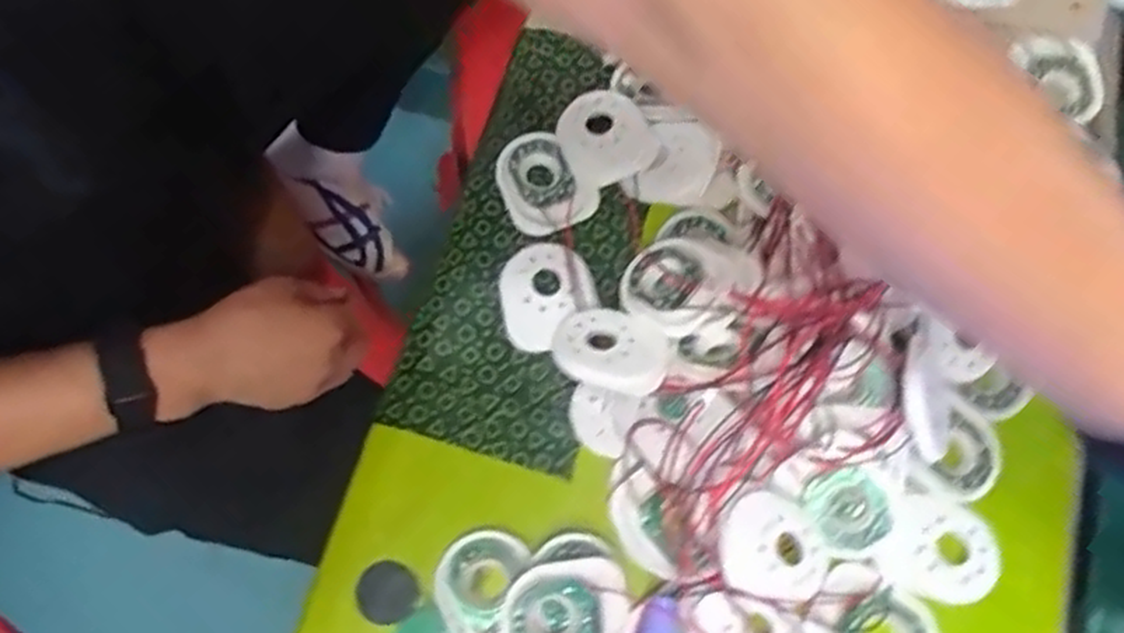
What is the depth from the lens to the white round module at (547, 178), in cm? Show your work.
Edge pixels: (519, 136), (567, 228)
True size parallel to the image plane ≈ 5.6 cm
Apparent size = sqrt((567 - 519)^2 + (228 - 136)^2) = 104 px
Focal length ≈ 820 px
Distance = focal length * true size / apparent size = 820 * 5.6 / 104 = 44.2 cm
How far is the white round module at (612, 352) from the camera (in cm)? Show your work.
Edge pixels: (554, 333), (668, 366)
True size parallel to the image plane ≈ 5.7 cm
Apparent size = sqrt((668 - 554)^2 + (366 - 333)^2) = 119 px
Distance = focal length * true size / apparent size = 820 * 5.7 / 119 = 39.3 cm
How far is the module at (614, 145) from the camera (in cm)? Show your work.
Edge pixels: (581, 95), (628, 177)
True size parallel to the image plane ≈ 5.2 cm
Apparent size = sqrt((628 - 581)^2 + (177 - 95)^2) = 95 px
Distance = focal length * true size / apparent size = 820 * 5.2 / 95 = 44.9 cm
